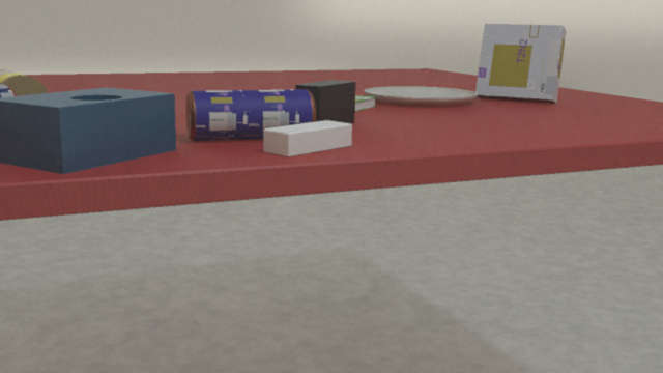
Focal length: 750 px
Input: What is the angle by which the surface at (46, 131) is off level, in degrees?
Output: 90
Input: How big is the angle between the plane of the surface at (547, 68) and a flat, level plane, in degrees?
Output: 74
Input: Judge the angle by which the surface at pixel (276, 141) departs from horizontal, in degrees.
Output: 90
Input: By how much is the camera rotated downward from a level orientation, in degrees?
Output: 13
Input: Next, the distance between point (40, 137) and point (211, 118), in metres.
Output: 0.188
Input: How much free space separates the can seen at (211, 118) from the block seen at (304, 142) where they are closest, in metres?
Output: 0.015
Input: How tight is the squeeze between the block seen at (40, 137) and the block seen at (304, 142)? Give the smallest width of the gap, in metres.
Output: 0.087
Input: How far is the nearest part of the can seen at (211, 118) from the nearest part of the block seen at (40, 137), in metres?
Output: 0.033
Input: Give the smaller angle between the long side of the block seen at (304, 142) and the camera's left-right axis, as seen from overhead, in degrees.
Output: 47
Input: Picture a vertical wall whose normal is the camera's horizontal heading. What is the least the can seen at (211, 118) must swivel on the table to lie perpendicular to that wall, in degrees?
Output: 73
